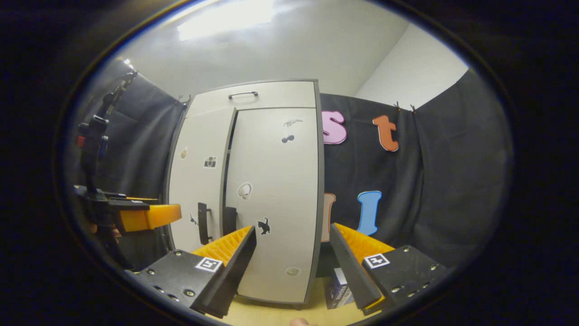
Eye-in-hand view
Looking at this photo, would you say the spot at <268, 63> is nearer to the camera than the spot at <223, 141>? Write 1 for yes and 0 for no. 0
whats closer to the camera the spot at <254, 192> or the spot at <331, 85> Closer: the spot at <254, 192>
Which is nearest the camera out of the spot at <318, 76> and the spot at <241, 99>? I'd say the spot at <241, 99>.
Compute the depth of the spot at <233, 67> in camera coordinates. The depth is 116.5 cm.
